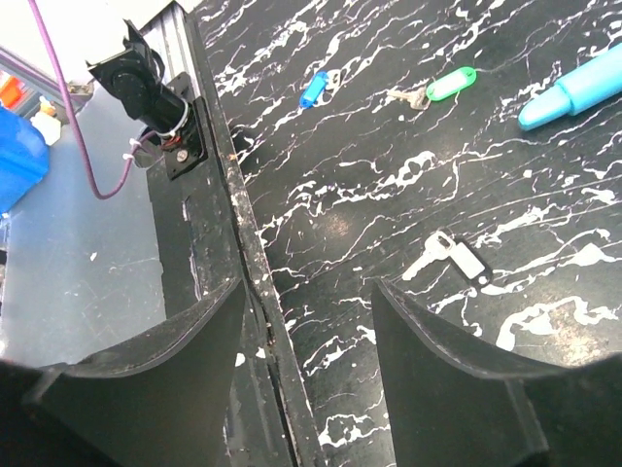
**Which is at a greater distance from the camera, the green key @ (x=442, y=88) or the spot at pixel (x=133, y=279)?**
The spot at pixel (x=133, y=279)

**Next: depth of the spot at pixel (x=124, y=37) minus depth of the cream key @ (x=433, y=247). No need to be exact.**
11 cm

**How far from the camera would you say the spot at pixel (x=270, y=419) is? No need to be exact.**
36 cm

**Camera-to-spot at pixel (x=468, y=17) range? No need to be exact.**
39 cm

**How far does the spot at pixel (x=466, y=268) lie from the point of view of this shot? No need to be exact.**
31 cm

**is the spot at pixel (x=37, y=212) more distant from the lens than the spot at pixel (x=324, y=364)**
Yes

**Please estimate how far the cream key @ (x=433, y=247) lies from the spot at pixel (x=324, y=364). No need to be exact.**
14 cm

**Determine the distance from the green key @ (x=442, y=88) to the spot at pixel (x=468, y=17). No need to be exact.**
9 cm

